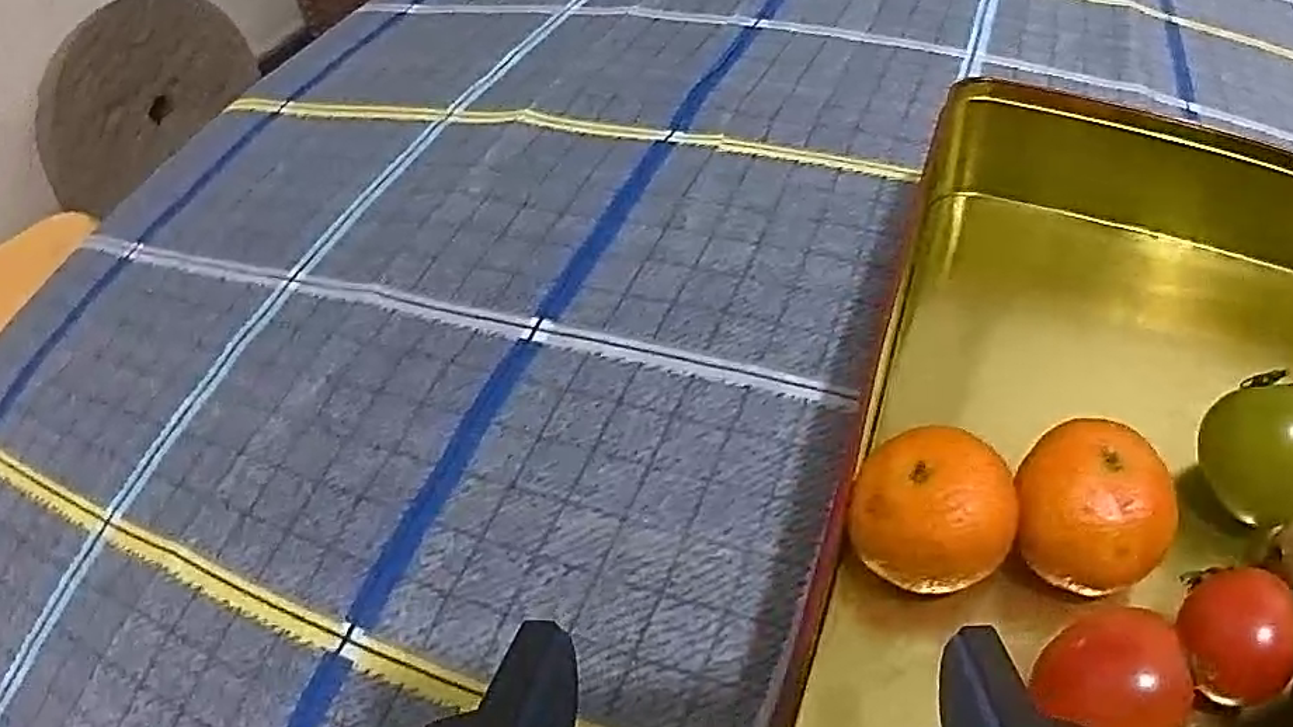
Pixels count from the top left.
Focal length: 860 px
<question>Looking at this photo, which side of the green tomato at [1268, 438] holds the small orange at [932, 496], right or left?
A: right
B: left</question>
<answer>B</answer>
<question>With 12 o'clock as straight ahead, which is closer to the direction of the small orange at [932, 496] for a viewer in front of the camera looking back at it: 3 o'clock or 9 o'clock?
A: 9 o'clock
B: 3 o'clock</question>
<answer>A</answer>
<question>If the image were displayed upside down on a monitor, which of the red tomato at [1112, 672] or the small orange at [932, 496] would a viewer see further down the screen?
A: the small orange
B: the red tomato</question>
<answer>A</answer>
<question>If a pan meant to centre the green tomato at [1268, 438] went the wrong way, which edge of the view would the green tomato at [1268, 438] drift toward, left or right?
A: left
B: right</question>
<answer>B</answer>
